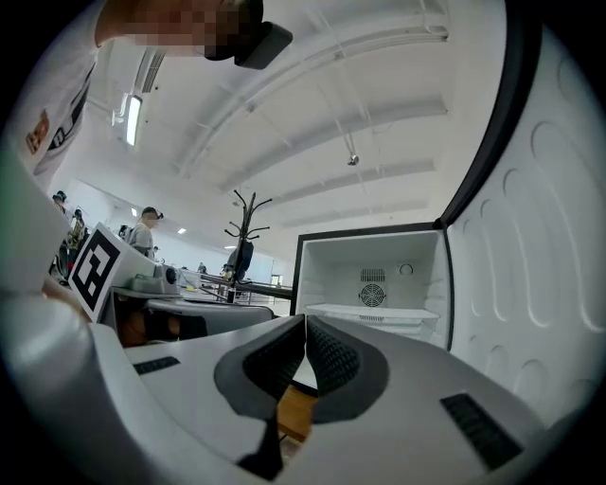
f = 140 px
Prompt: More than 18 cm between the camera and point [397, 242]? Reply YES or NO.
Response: YES

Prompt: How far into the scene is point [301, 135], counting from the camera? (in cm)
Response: Point [301, 135] sits about 262.7 cm away.

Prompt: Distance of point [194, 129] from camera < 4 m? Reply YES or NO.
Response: YES

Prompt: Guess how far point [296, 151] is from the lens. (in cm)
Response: 288.0 cm.

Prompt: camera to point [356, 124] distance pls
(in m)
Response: About 2.243 m.

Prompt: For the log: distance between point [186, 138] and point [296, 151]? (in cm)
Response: 262.6 cm or so.

